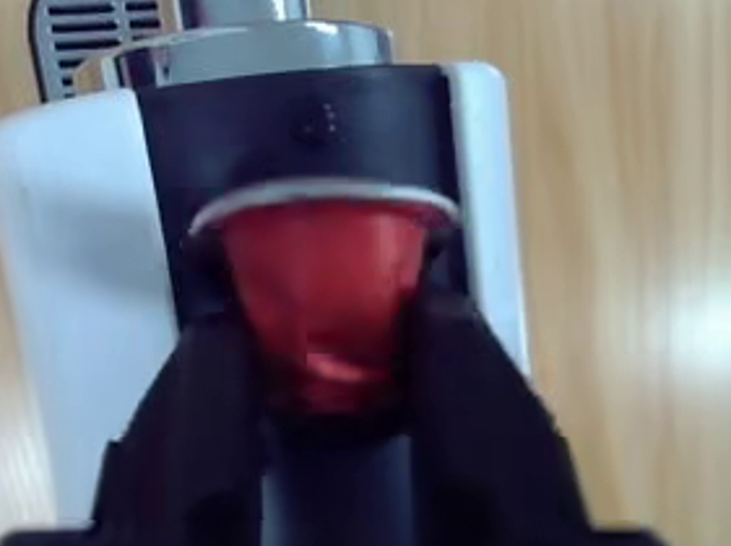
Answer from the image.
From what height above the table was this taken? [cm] Approx. 33.2 cm
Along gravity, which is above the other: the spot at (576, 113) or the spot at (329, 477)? The spot at (329, 477)
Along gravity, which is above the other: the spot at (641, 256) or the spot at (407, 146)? The spot at (407, 146)
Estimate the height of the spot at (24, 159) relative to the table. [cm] Approx. 20.6 cm
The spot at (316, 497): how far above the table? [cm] Approx. 22.9 cm
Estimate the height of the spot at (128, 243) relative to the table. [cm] Approx. 21.3 cm
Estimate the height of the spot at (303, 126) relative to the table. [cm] Approx. 22.2 cm
